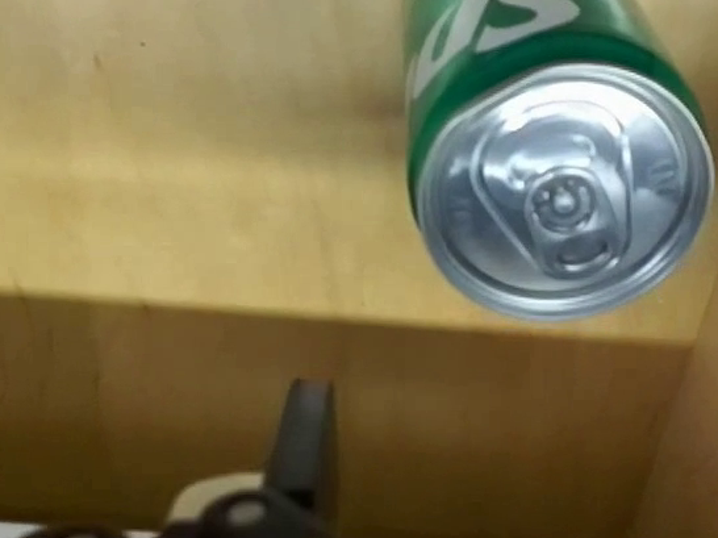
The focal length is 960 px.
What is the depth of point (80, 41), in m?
0.266
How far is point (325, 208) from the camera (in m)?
0.297
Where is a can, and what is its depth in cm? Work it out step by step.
Location: (537, 65)
Edges: (409, 199), (656, 43)
Span in pixels = √((656 − 409)² + (199 − 43)²) = 292 px
Real span ≈ 5.2 cm
Depth = focal length × real span ÷ span in pixels = 960 × 5.2 ÷ 292 = 17.1 cm
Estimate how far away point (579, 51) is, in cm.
16.4
